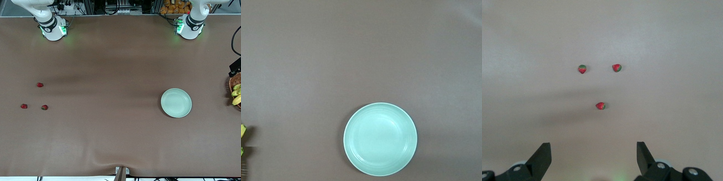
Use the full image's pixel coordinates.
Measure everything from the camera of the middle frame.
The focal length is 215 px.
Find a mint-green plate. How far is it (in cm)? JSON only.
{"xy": [380, 170], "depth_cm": 58.9}
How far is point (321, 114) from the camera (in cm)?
59.3
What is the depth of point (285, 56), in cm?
58.2
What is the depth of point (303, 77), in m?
0.59
